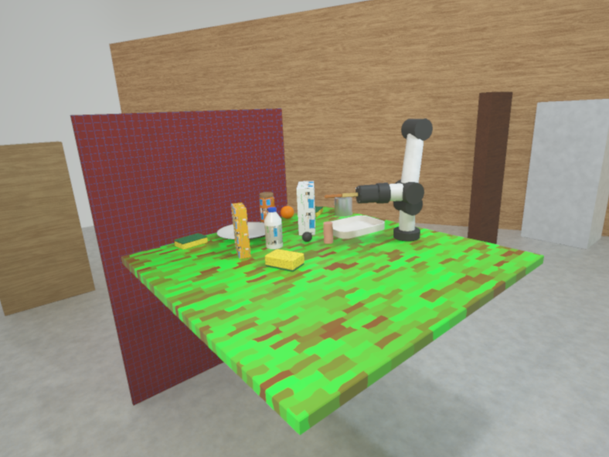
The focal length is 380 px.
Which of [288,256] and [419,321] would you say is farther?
[288,256]

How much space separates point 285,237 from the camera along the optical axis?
1.478m

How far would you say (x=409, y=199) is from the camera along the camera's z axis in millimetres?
1233

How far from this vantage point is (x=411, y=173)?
4.102 ft

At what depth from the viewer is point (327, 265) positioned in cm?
118.0

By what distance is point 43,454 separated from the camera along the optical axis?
5.250 feet

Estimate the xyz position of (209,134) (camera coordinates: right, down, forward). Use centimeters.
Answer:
(-46.3, -45.4, 182.2)

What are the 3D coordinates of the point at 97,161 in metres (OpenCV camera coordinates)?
(-0.848, -0.276, 1.541)

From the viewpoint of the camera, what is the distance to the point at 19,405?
1887mm

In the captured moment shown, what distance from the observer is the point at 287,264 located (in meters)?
1.146

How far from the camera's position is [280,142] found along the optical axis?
6.869 ft

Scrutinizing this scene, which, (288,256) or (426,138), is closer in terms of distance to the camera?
(288,256)

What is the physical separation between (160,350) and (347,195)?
1.300 meters

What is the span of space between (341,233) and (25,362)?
2.112m

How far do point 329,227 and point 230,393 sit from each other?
109.8cm

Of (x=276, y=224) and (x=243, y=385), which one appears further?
(x=243, y=385)

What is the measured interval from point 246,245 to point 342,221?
1.610 ft
